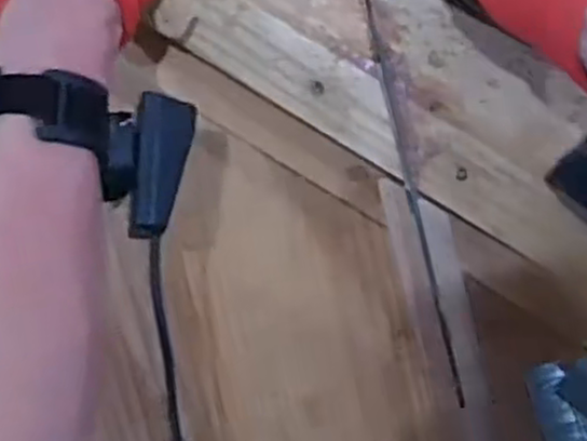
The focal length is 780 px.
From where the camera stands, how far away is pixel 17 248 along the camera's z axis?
0.327m

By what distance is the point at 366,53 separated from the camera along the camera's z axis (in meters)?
0.441

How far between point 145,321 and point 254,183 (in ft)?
0.380

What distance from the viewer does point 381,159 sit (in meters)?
0.434

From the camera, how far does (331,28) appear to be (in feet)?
1.451

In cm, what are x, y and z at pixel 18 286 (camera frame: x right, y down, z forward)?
(-10.8, 2.6, 32.1)

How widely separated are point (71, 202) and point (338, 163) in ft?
0.570

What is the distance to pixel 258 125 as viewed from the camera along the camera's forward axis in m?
0.474

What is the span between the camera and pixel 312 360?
498 millimetres

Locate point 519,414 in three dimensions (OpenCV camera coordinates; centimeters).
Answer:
(14.1, 12.1, 47.5)

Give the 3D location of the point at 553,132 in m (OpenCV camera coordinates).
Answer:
(0.145, -0.049, 0.428)

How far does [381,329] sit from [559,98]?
175mm

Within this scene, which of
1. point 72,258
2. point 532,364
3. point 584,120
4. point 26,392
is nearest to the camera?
point 26,392

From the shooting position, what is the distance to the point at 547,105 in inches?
16.81

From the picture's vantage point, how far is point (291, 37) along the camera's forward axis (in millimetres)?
433

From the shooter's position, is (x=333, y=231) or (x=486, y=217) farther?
(x=333, y=231)

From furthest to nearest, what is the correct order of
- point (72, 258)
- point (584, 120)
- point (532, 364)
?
point (532, 364) > point (584, 120) > point (72, 258)

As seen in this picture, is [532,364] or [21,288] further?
[532,364]

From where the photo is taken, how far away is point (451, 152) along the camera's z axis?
43.0 centimetres

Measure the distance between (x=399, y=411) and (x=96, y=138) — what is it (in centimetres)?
25.2

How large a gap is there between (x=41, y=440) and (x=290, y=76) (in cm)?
23.2

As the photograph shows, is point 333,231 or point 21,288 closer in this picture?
point 21,288

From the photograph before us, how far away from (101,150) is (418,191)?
16.9cm
